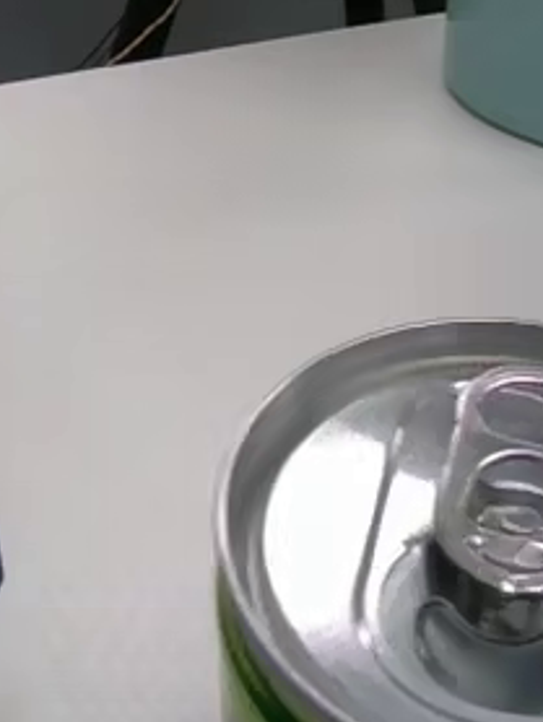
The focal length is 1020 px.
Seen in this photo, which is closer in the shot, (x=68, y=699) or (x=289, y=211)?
(x=68, y=699)

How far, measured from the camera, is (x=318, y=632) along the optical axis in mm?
82

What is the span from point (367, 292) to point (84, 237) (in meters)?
0.09

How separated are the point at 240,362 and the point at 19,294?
71 millimetres

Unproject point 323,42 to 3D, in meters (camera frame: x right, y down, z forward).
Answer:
(0.023, -0.142, 0.440)

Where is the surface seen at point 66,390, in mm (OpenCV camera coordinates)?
(-51, 7, 258)

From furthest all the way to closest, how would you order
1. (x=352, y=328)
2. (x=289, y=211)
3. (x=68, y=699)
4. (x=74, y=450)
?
(x=289, y=211), (x=352, y=328), (x=74, y=450), (x=68, y=699)

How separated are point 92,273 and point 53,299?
0.63 inches

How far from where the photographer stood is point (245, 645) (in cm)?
8.4

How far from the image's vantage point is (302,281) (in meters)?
0.29

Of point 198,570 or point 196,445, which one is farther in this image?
point 196,445

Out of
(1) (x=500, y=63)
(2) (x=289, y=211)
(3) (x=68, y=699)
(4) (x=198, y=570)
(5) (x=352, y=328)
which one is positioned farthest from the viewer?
(1) (x=500, y=63)

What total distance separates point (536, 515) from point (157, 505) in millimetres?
147

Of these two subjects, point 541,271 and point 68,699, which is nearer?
point 68,699

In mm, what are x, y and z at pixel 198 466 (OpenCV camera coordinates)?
(-16, 23, 237)

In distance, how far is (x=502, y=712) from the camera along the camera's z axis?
77mm

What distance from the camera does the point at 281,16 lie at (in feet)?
9.18

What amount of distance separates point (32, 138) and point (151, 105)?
1.96 inches

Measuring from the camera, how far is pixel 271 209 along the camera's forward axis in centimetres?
32.7

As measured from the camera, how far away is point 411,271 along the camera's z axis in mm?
298

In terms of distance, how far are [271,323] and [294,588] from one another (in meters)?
0.20

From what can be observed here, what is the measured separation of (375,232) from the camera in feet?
1.04

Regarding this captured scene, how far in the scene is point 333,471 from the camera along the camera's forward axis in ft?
0.32
